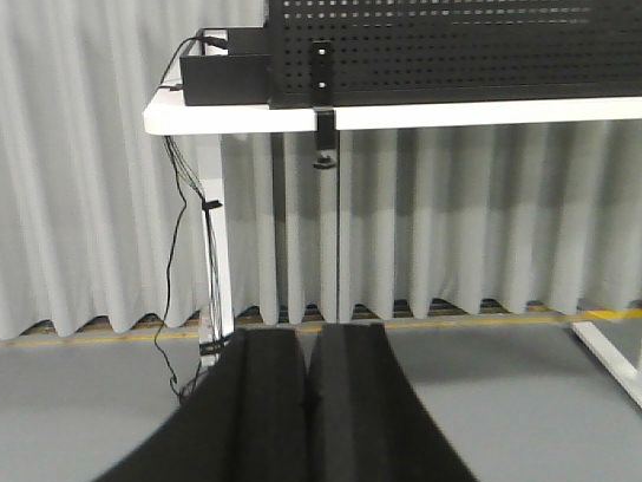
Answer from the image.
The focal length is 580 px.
<question>Give the depth of the spot at pixel (45, 122) relative to the camera. A rough figure will do. Tell me briefly.</question>
<answer>That's 5 ft.</answer>
<question>Give the depth of the spot at pixel (603, 206) relative to the camera. A rough figure will do. Tell me briefly.</question>
<answer>That's 6 ft.</answer>
<question>Give the depth of the spot at pixel (498, 215) relative to the camera. A rough figure will do. Tell me briefly.</question>
<answer>That's 6 ft.</answer>
<question>Give the depth of the spot at pixel (77, 80) relative to the camera. A rough figure will do. Tell me briefly.</question>
<answer>That's 5 ft.</answer>
<question>Give the depth of the spot at pixel (624, 217) relative to the camera. A rough figure will do. Tell me briefly.</question>
<answer>That's 6 ft.</answer>
<question>Which one is farther, camera-wise: the spot at pixel (346, 8) or the spot at pixel (316, 414)? Tell me briefly.</question>
<answer>Farther: the spot at pixel (346, 8)</answer>
<question>What's the spatial distance between the spot at pixel (603, 206) and the spot at pixel (77, 80)? A rough figure will do. Tell me briefly.</question>
<answer>Just about 5 ft.</answer>
